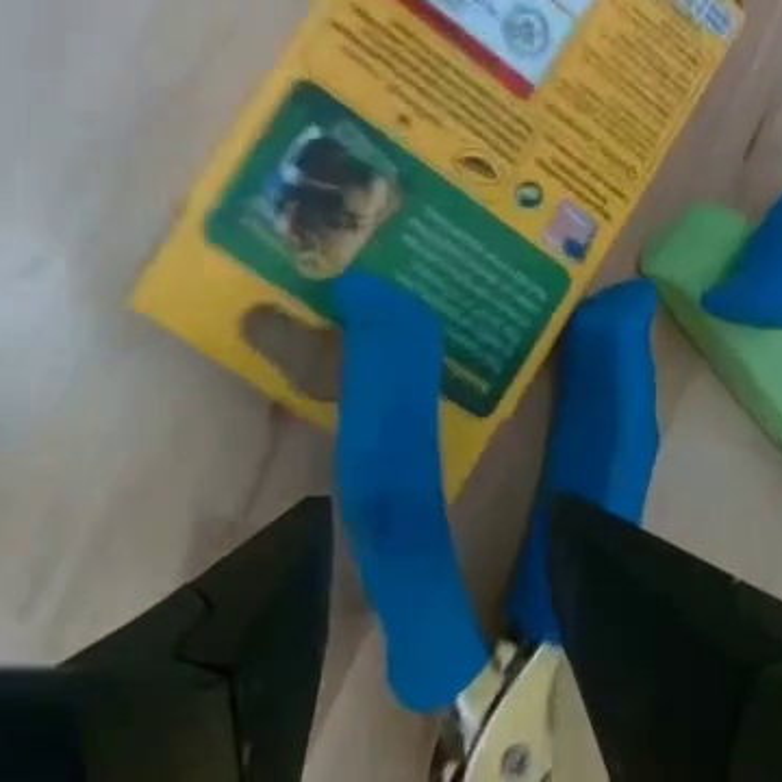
What's the spacing between the jaw tips and the pack near <444, 196>? No need to be exact. Use a full sentence. Answer: The distance from the fingertips to the pack near <444, 196> is 6 cm.
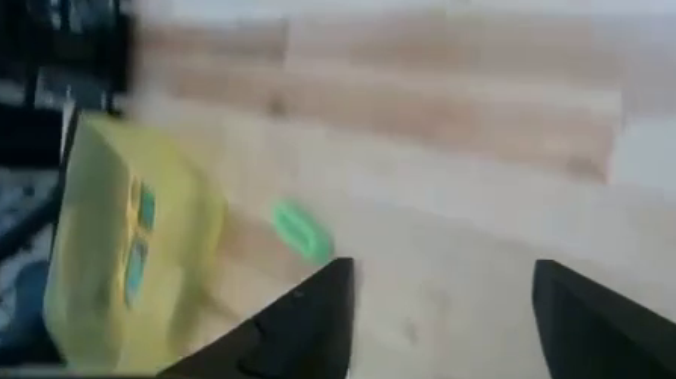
What's the spacing between the jaw tips and the green block near <301, 233>? No need to be exact. Use a full sentence. Answer: The distance from the fingertips to the green block near <301, 233> is 27 cm.
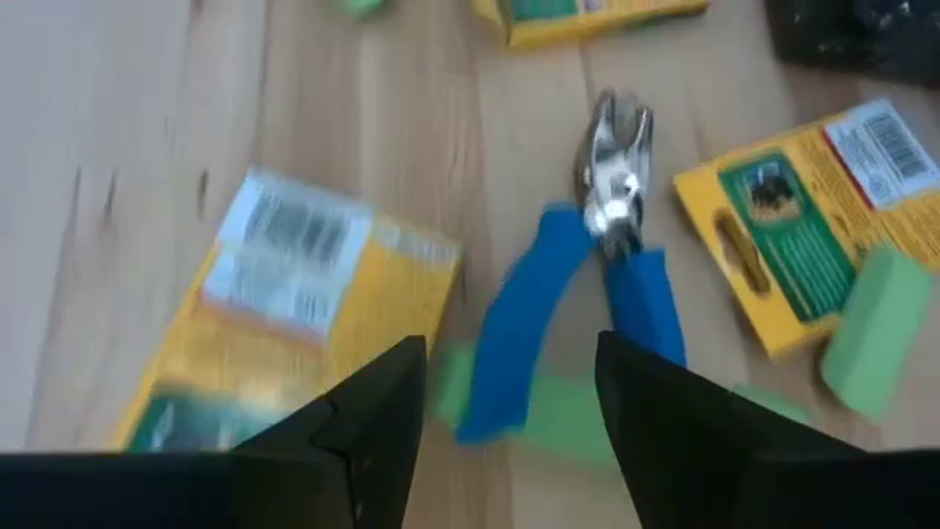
What's the spacing between the jaw tips and the green block near <868, 346>? No need to be exact. Use a full sentence. Answer: The distance from the fingertips to the green block near <868, 346> is 14 cm.
